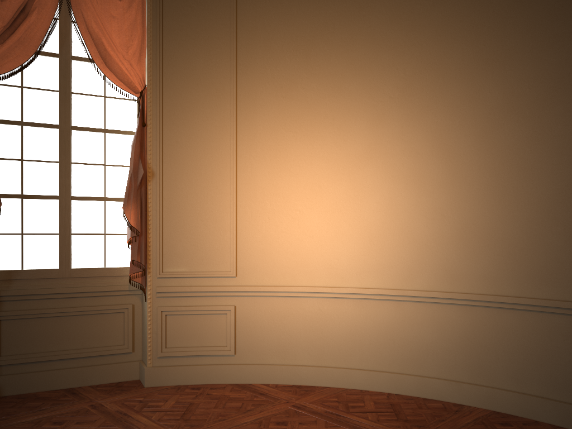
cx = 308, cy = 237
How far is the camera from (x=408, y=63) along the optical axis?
4195 millimetres

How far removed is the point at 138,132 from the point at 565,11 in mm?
3469

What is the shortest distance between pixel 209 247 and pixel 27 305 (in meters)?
1.61

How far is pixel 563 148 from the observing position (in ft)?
11.5

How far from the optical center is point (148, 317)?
4.42 metres

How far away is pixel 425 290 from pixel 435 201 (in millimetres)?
747

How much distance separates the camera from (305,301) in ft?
14.7

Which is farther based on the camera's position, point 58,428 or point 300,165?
point 300,165

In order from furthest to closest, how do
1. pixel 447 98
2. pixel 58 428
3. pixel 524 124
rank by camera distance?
1. pixel 447 98
2. pixel 524 124
3. pixel 58 428

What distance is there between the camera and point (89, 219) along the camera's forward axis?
4.46 m

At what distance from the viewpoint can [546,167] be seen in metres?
3.59

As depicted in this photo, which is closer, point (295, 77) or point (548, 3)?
point (548, 3)

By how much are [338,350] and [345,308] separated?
0.39 meters

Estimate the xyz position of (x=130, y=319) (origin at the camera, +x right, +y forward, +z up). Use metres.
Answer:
(-1.65, 4.59, -0.76)

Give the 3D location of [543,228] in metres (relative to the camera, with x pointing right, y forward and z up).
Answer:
(1.71, 3.60, 0.06)

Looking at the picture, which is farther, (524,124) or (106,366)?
(106,366)

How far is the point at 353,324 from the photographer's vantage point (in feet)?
14.4

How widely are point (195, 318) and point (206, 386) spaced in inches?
23.9

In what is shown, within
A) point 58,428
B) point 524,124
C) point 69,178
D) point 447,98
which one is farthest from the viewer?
point 69,178

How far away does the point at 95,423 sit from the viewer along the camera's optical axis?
3537 mm

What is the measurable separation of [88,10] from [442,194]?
3.38m

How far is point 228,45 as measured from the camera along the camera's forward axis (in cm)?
452

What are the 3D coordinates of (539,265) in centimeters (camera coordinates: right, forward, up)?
(168, 362, -20)
